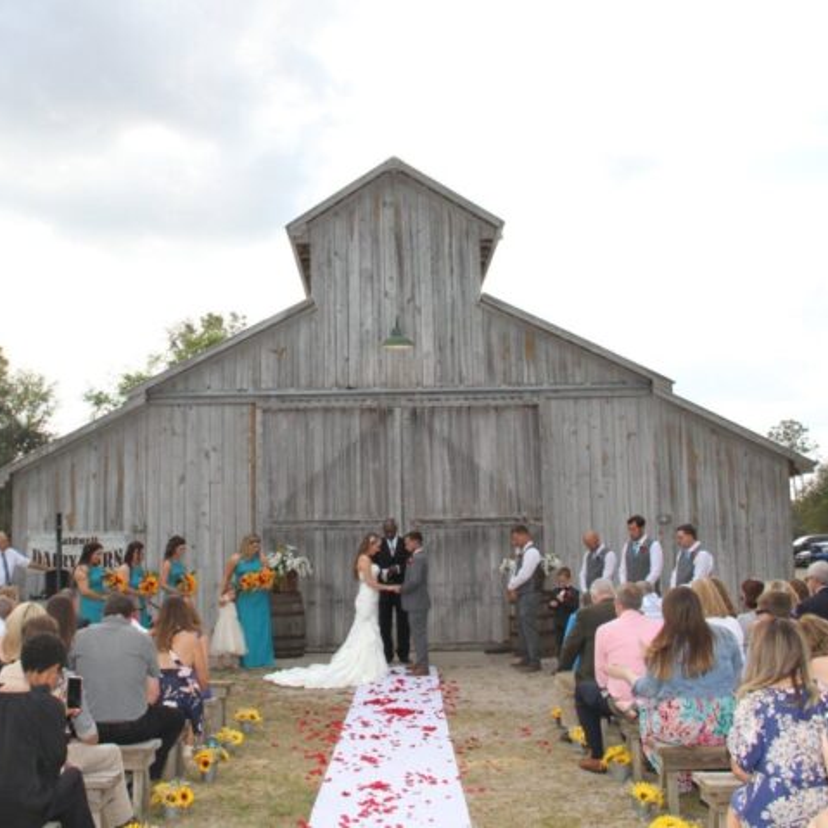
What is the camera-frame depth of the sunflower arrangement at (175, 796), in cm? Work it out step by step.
Edge pixels: (151, 796), (194, 796)
Actual size across the line of sight ~ 29.9 cm
Apparent size = 194 - 151 = 43 px
Focal length ~ 1040 px
Depth = focal length * actual size / apparent size = 1040 * 29.9 / 43 = 723.2 cm
